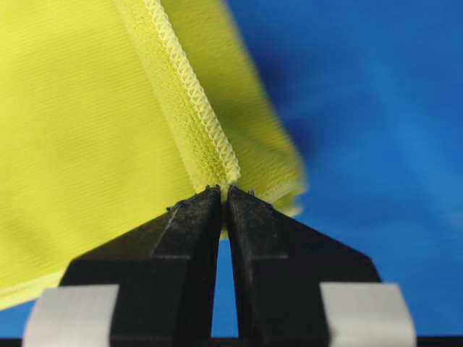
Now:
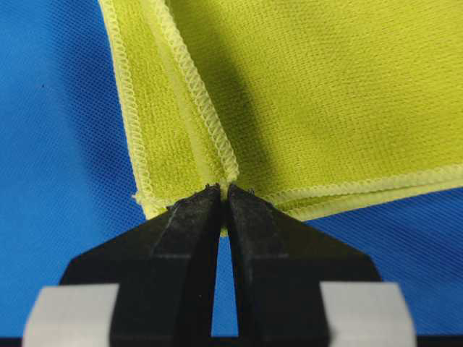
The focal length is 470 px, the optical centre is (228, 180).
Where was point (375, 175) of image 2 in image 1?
hidden
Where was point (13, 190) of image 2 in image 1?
out of view
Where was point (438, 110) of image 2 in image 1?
[94, 236]
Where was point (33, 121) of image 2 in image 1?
out of view
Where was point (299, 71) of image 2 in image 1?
out of view
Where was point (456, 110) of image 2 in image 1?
[108, 234]
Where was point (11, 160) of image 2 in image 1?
out of view
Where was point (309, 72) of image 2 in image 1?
out of view
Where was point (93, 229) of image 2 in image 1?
out of view
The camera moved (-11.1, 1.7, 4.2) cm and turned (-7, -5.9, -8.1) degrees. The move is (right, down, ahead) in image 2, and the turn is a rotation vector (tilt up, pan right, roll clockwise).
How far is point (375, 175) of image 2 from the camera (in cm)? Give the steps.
Match in image 1: hidden, so can't triangulate
Estimated depth ≈ 17.7 cm
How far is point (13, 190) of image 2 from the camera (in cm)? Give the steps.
Match in image 1: out of view, so can't triangulate
Estimated depth ≈ 20.7 cm
